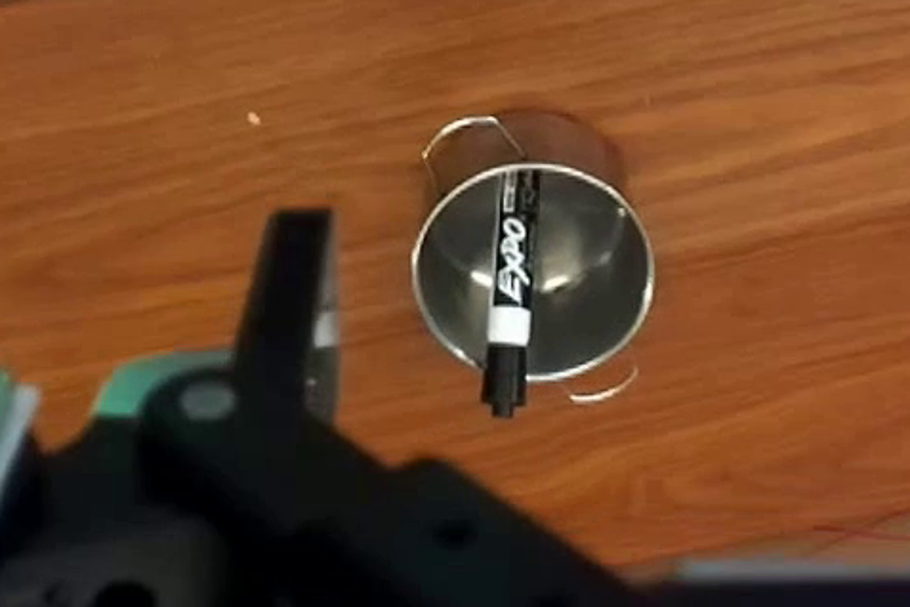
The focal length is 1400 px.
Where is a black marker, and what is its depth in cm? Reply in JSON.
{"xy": [517, 199], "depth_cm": 57.1}
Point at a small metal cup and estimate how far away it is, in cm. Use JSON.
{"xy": [594, 266], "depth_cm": 61.6}
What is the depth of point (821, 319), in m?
0.644
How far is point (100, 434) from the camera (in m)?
0.118
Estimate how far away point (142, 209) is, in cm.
62.1
